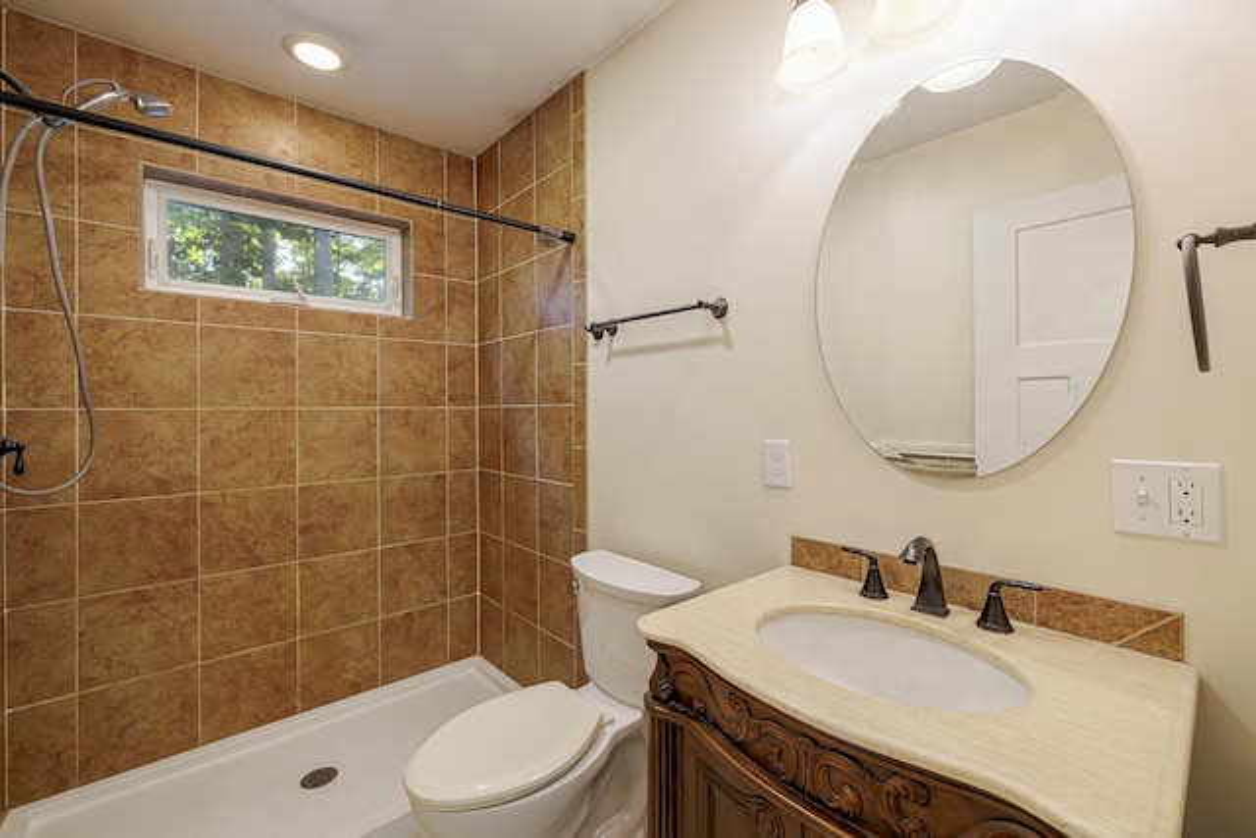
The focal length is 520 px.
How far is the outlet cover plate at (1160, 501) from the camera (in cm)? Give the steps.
Edges: (1111, 501), (1221, 501)
Actual span ≈ 16.9 cm
Apparent span = 1221 - 1111 = 110 px
Distance from the camera = focal length * actual span / apparent span = 520 * 16.9 / 110 = 79.9 cm
